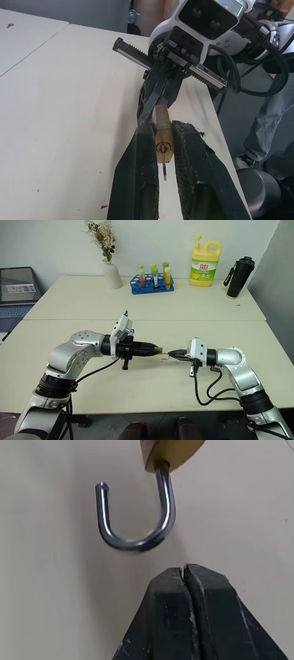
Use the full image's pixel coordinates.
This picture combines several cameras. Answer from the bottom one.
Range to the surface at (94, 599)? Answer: approx. 216 mm
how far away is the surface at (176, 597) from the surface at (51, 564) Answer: approx. 158 mm
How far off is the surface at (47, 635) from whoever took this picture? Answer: approx. 192 mm
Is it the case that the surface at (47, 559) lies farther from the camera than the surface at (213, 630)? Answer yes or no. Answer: yes
